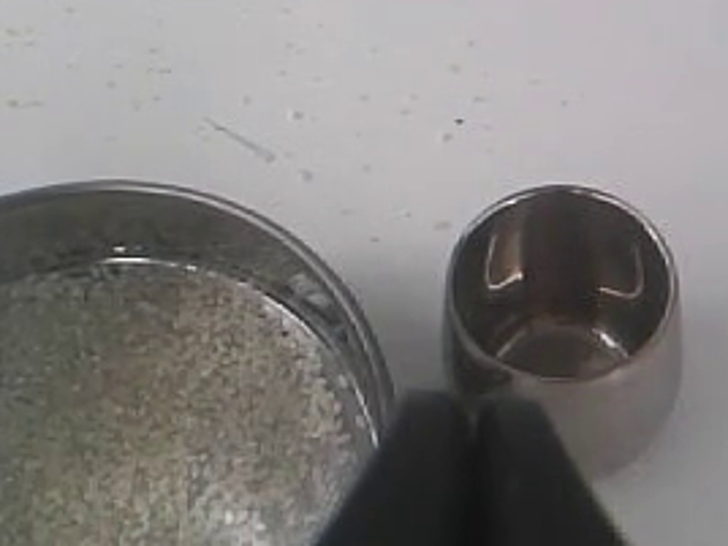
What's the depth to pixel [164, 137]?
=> ~534 millimeters.
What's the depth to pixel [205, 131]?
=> ~533 millimeters.
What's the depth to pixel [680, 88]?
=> ~513 millimeters.
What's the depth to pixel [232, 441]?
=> ~454 millimeters.
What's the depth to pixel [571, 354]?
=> ~449 millimeters.
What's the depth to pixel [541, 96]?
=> ~520 millimeters.
